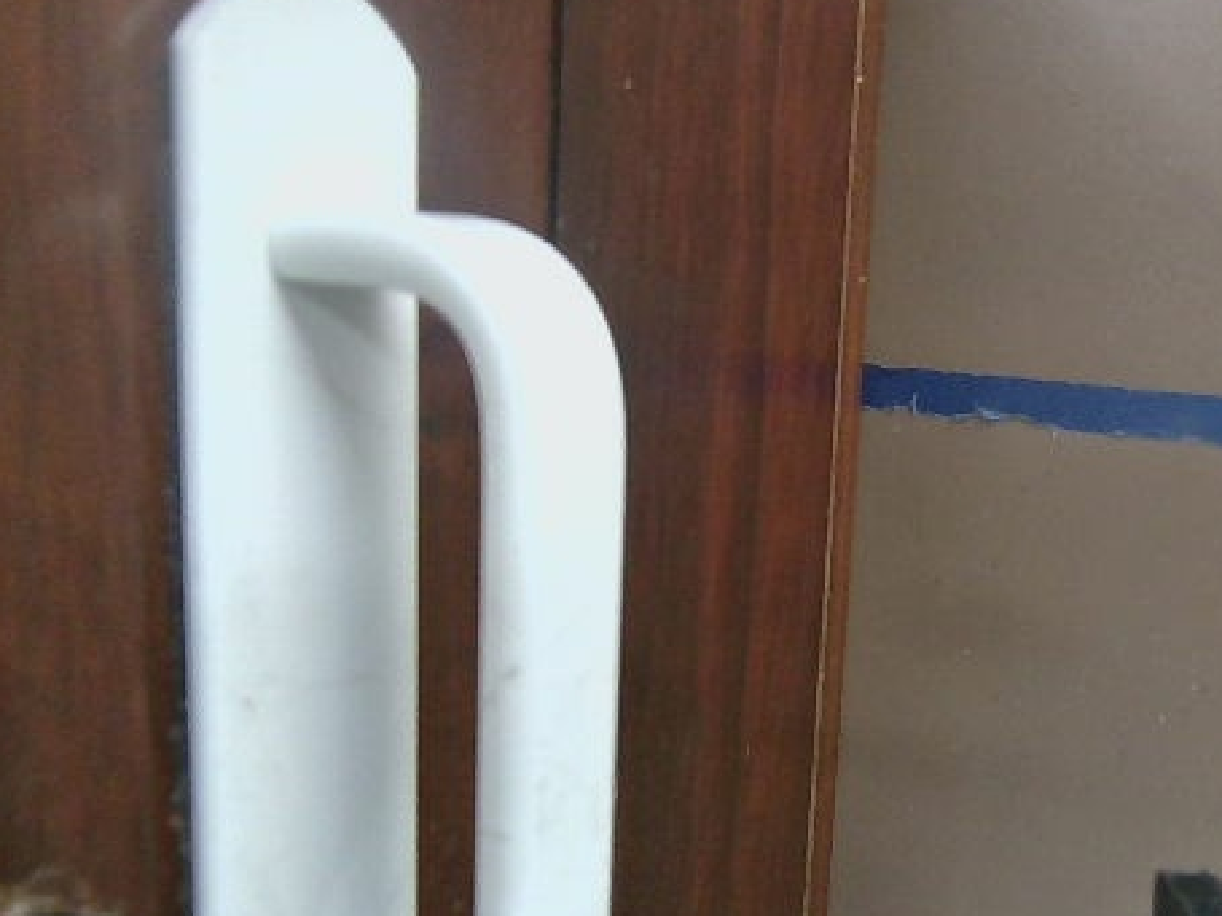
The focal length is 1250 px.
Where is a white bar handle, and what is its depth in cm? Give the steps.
Location: (296, 221)
Edges: (183, 547), (618, 537)
Size in the image = √((618 − 183)² + (547 − 537)²) = 435 px
True size ≈ 3.9 cm
Distance = focal length × true size ÷ size in the image = 1250 × 3.9 ÷ 435 = 11.2 cm
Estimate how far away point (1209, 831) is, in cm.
25.1
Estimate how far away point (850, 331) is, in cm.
26.2
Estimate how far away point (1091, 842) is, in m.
0.262
